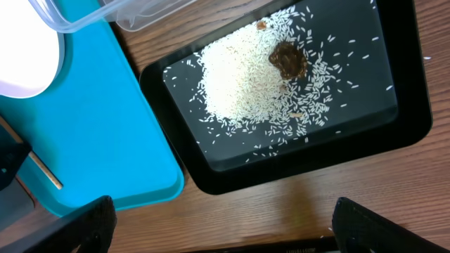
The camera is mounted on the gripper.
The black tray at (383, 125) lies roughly 26.0 centimeters from the fingertips.
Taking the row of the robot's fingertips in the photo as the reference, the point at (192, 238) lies below it.
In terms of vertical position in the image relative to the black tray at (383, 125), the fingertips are further down.
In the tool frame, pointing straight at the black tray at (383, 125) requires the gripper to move down.
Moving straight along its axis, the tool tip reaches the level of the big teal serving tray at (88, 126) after 24.1 centimeters.
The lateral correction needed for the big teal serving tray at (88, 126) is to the left.
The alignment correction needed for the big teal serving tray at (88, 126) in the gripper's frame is 20.7 centimeters to the left and 7.3 centimeters down.
